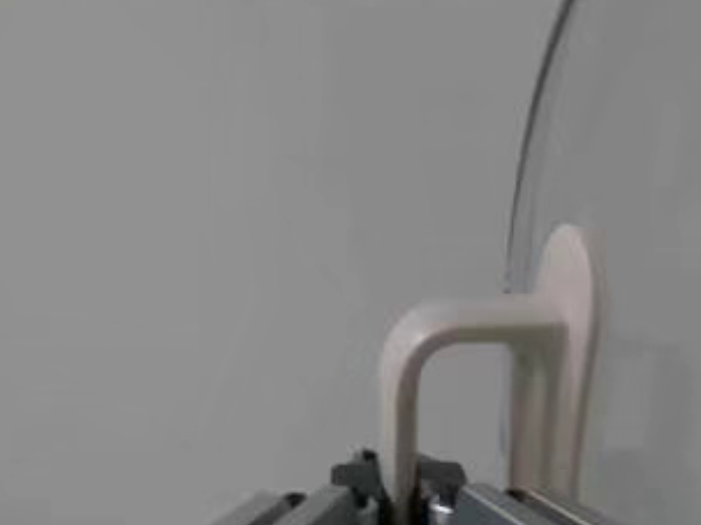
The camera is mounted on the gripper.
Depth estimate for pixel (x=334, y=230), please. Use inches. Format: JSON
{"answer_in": 20.8}

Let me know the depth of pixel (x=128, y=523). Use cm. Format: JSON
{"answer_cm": 58.5}

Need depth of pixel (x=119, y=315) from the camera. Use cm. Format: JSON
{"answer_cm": 55.8}

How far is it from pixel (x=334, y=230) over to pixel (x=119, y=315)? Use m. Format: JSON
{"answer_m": 0.173}

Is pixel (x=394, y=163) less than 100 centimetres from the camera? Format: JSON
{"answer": true}

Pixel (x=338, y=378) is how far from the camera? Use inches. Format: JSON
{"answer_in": 21.5}

